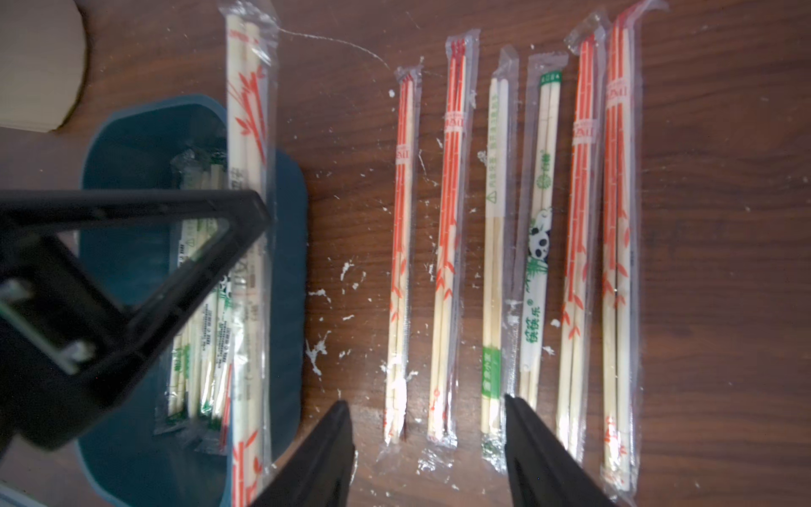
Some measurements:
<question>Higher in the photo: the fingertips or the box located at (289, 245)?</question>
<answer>In the photo, the box located at (289, 245) appears higher than the fingertips.</answer>
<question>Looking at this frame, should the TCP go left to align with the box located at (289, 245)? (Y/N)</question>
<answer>Y</answer>
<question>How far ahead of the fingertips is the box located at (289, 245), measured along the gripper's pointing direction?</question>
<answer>Still 125 millimeters.</answer>
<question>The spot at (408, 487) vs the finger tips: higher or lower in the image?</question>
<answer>The spot at (408, 487) is lower in the image.</answer>
